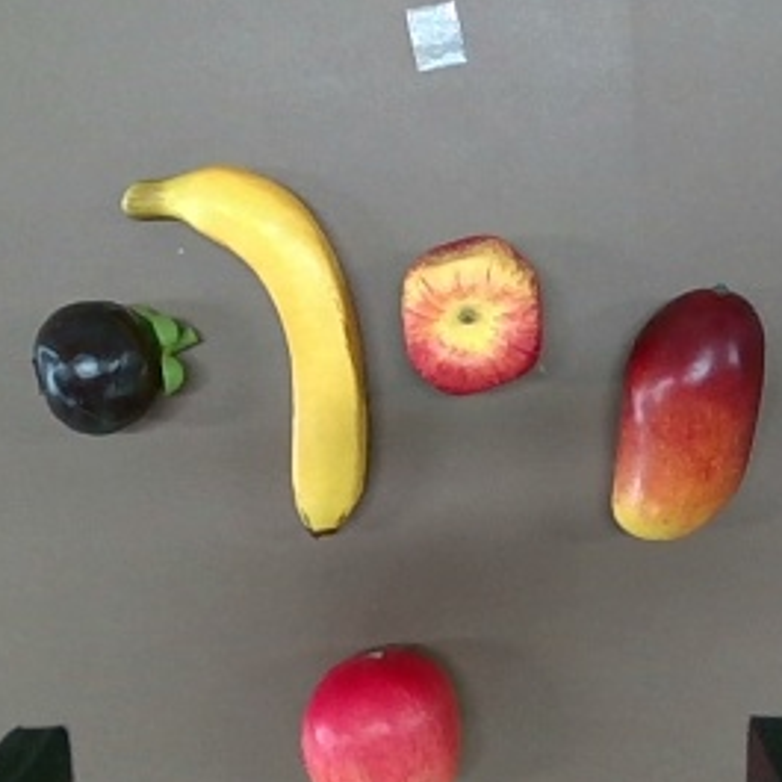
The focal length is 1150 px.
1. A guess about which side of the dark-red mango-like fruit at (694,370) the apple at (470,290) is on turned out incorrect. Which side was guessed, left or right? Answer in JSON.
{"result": "right"}
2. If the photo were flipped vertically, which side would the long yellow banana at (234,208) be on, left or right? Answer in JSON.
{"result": "left"}
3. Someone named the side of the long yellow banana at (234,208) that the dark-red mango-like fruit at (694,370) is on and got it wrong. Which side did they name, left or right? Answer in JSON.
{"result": "left"}
